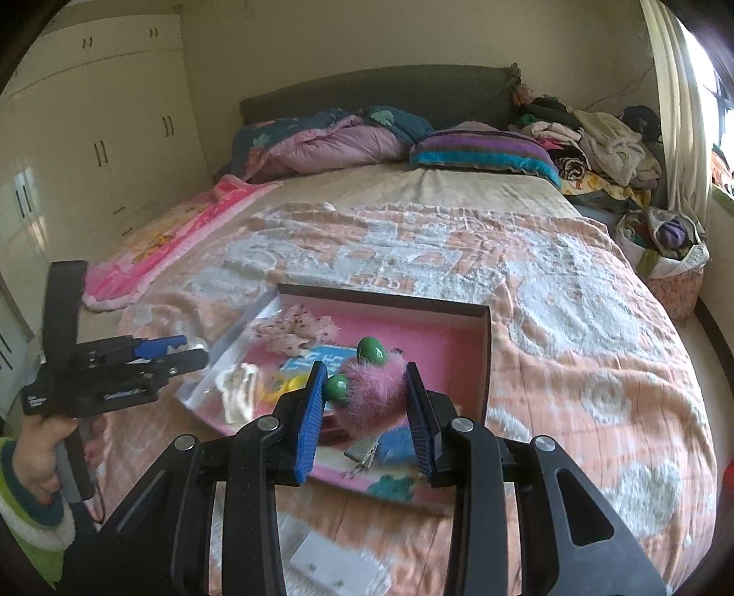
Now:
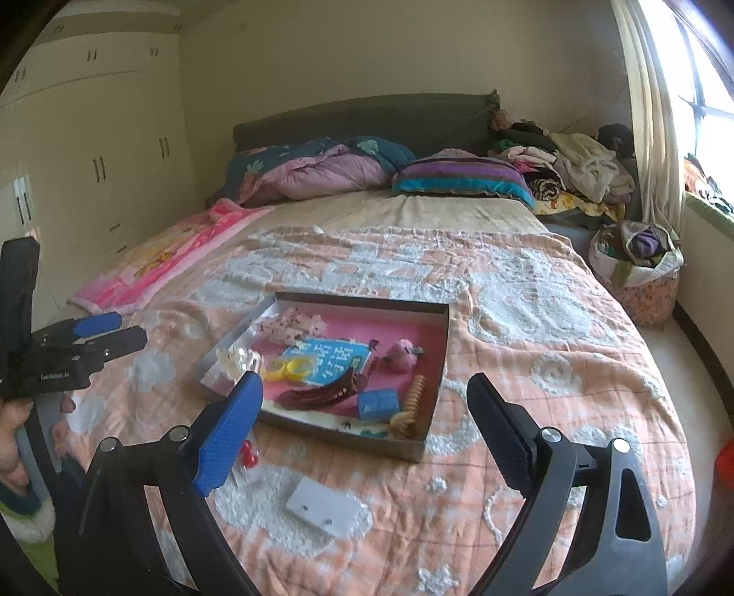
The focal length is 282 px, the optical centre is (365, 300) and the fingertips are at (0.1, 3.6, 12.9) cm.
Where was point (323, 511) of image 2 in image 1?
[334, 572]
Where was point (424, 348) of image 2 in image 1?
[457, 361]
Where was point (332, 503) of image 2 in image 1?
[345, 563]
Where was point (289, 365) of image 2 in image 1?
[291, 383]
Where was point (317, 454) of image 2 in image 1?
[326, 502]
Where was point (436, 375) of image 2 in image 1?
[475, 401]
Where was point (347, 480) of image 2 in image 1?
[362, 536]
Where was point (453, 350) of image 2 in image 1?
[494, 365]
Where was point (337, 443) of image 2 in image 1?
[351, 491]
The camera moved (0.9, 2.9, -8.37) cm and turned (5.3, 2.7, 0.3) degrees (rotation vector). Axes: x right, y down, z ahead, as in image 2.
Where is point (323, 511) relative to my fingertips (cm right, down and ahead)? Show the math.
In image 1: (334, 572)
Lens distortion: too large to triangulate
Estimated depth ≈ 20.2 cm
Right of the camera ≈ -3.8 cm
Down from the camera ≈ 19.3 cm
From the fingertips = (right, down, depth) - fingertips = (-3.8, 19.3, 20.2) - (0.1, 3.6, 12.9) = (-3.9, 15.7, 7.3) cm
Is that point where the fingertips would close? no
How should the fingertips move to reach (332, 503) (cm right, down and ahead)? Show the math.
In image 1: (345, 563)
Lens distortion: too large to triangulate
Estimated depth ≈ 20.9 cm
Right of the camera ≈ -3.0 cm
Down from the camera ≈ 18.7 cm
From the fingertips = (right, down, depth) - fingertips = (-3.0, 18.7, 20.9) - (0.1, 3.6, 12.9) = (-3.1, 15.1, 8.0) cm
Is that point where the fingertips would close? no
